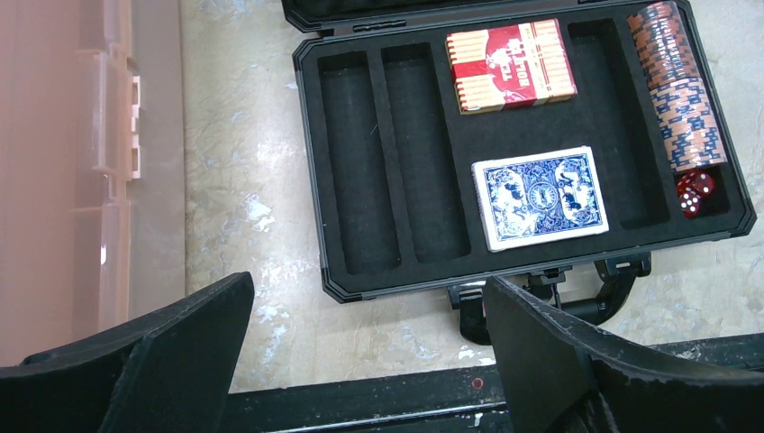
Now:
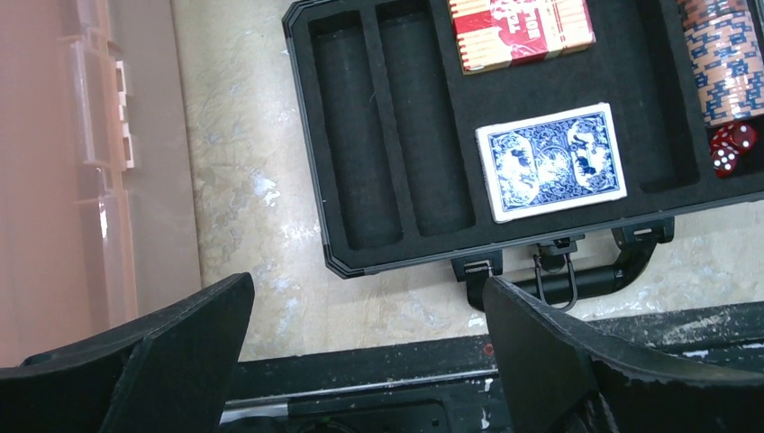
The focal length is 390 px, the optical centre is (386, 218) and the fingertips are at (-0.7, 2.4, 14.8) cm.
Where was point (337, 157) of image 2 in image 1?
[337, 185]
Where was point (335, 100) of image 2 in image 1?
[337, 131]
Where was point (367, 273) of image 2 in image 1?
[364, 298]
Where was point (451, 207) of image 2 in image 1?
[446, 236]
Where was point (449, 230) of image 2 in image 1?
[444, 258]
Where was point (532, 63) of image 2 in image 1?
[522, 108]
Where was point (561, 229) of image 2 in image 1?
[551, 260]
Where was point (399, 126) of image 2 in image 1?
[400, 158]
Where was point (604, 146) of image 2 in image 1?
[588, 184]
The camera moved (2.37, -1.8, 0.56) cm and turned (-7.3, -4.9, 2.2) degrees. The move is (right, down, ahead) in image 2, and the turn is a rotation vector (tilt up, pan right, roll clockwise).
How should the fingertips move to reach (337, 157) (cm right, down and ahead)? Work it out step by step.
Same point in image 1: (337, 185)
Lens distortion: small
Corrected for the turn = (337, 185) rotated by (7.3, 4.9, -2.2) degrees = (368, 136)
Shift in x = 368 − 337 = 31 px
Pixels from centre = 368 − 386 = -18 px
Depth = (focal length × move right − pixels from centre × move ahead) ÷ shift = (390 × 2.37 − (-18) × 0.56) ÷ 31 = (924.3 − (-10.08)) ÷ 31 = 934.38 ÷ 31 = 30.1 cm
Right of the camera = (x − centre x) × depth ÷ focal length = (337 − 386) × 30.1 ÷ 390 = -3.8 cm
Down from the camera = (y − centre y) × depth ÷ focal length = (157 − 218) × 30.1 ÷ 390 = -4.7 cm
From the fingertips = (right, down, depth) − fingertips = (-3.8, -4.7, 30.1) − (-0.7, 2.4, 14.8) = (-3.1, -7.1, 15.3) cm
Would the fingertips close on that exact spot? no
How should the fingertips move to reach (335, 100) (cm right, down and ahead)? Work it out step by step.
Same point in image 1: (337, 131)
Lens distortion: small
Corrected for the turn = (337, 131) rotated by (7.3, 4.9, -2.2) degrees = (365, 79)
Shift in x = 365 − 335 = 30 px
Pixels from centre = 365 − 386 = -21 px
Depth = (focal length × move right − pixels from centre × move ahead) ÷ shift = (390 × 2.37 − (-21) × 0.56) ÷ 30 = (924.3 − (-11.76)) ÷ 30 = 936.06 ÷ 30 = 31.2 cm
Right of the camera = (x − centre x) × depth ÷ focal length = (335 − 386) × 31.2 ÷ 390 = -4.1 cm
Down from the camera = (y − centre y) × depth ÷ focal length = (100 − 218) × 31.2 ÷ 390 = -9.4 cm
From the fingertips = (right, down, depth) − fingertips = (-4.1, -9.4, 31.2) − (-0.7, 2.4, 14.8) = (-3.4, -11.8, 16.4) cm
Would the fingertips close on that exact spot? no
